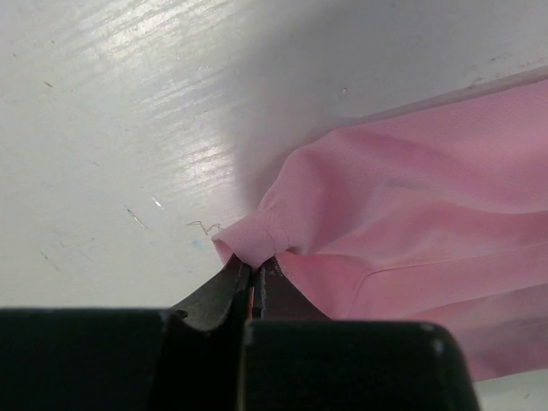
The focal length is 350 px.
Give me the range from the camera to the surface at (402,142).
It's roughly 144 mm from the lens.
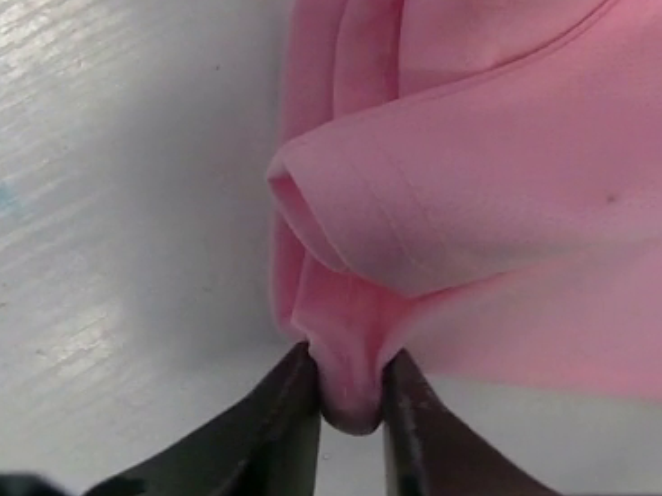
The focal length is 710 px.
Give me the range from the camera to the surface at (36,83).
It's roughly 132 mm from the lens.
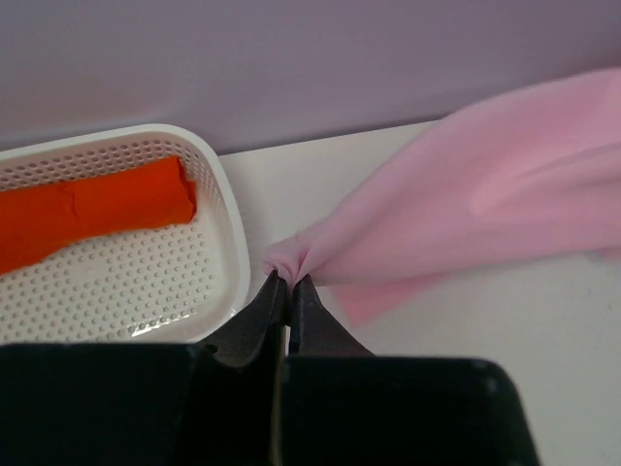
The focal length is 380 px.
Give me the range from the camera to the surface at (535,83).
It's roughly 549 mm from the lens.
